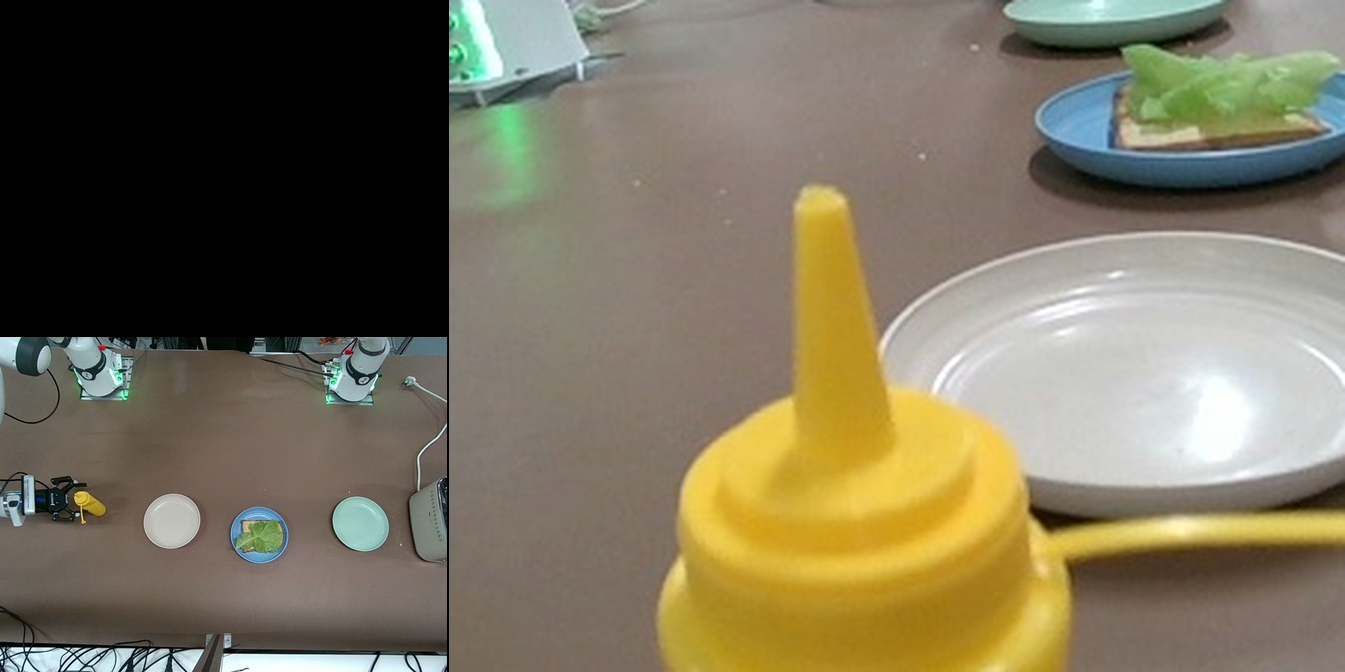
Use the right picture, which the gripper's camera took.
Find the distance between the spot at pixel (x=964, y=72) and the camera. [inches] Digits only. 36.5
Find the distance between the spot at pixel (x=1137, y=494) and the camera. [inches] Digits only. 13.2
Find the distance between the spot at pixel (x=686, y=518) and the camera. [inches] Digits only. 4.5
